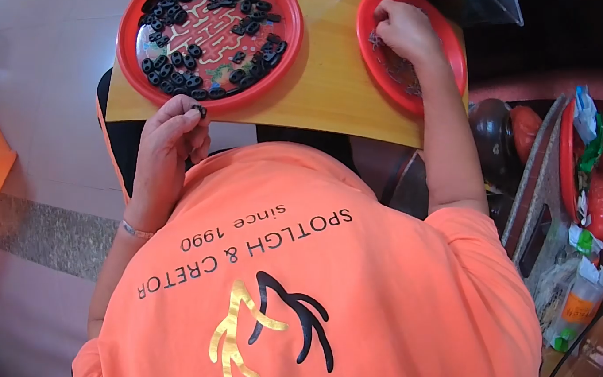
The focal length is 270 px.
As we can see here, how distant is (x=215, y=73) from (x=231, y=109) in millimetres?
55

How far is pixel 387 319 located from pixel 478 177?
26.2 cm

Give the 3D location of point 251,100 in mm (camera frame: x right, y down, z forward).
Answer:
(-64, -117, 341)

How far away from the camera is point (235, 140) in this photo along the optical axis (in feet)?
2.223

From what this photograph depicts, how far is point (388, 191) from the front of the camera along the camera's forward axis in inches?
40.28

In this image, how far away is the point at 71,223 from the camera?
73.1 cm

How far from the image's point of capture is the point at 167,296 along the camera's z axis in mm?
160

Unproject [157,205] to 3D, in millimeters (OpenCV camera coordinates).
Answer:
(-146, 15, 249)

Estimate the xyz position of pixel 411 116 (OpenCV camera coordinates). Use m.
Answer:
(0.175, -0.117, 0.398)

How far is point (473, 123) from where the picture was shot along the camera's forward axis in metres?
0.795

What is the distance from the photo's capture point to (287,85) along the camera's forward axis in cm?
35.3

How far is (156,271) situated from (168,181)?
107 millimetres

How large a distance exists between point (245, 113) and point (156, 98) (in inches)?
4.73

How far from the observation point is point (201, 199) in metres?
0.244

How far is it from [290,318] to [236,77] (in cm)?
29.4

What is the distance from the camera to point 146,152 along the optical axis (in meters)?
0.227

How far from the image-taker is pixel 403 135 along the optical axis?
40.6cm
